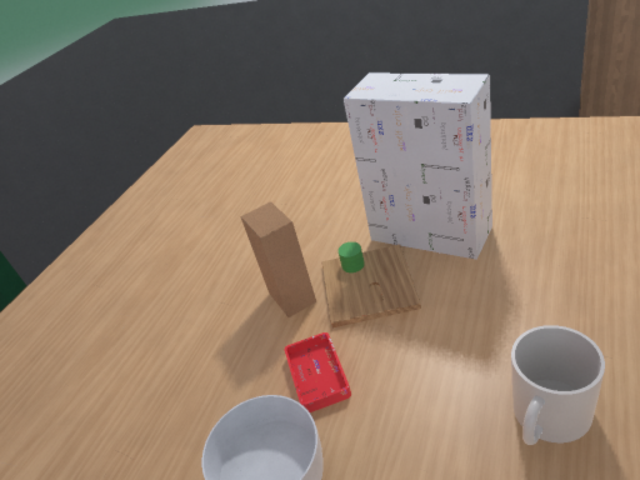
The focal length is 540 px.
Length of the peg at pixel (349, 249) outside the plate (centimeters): 3 cm
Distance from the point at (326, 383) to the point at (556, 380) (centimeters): 25 cm
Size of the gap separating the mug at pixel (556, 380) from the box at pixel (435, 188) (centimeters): 20 cm
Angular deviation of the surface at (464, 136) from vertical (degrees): 0°
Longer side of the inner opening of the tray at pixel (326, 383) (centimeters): 9 cm
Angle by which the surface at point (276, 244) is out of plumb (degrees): 0°
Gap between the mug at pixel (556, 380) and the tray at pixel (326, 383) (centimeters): 17 cm
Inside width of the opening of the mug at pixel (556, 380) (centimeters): 7 cm
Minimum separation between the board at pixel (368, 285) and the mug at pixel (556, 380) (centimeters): 16 cm
